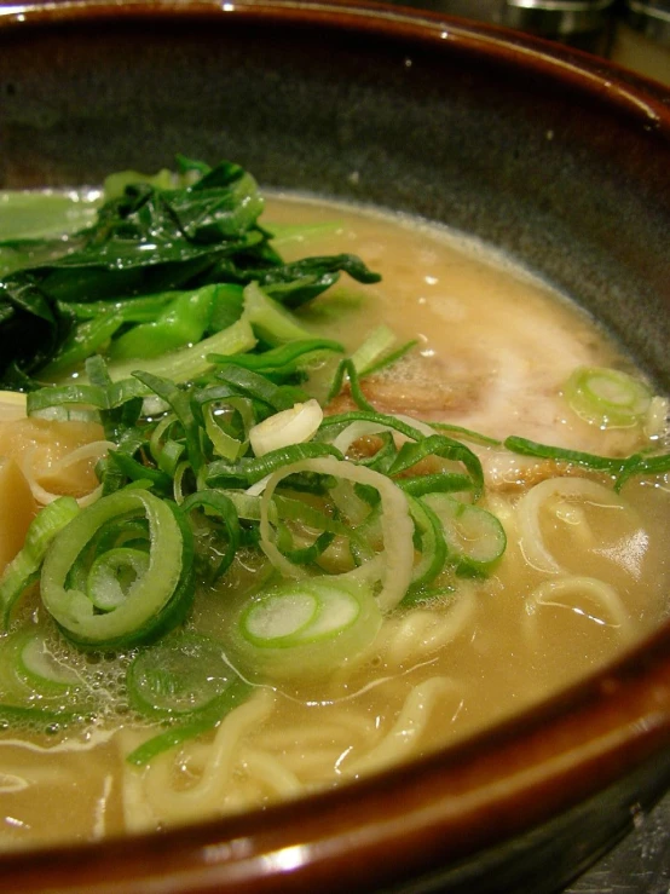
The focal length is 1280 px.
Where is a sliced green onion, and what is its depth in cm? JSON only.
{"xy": [140, 592], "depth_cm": 13.9}
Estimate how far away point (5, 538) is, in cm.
15.0
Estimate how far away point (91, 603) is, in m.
0.141
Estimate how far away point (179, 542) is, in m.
0.142
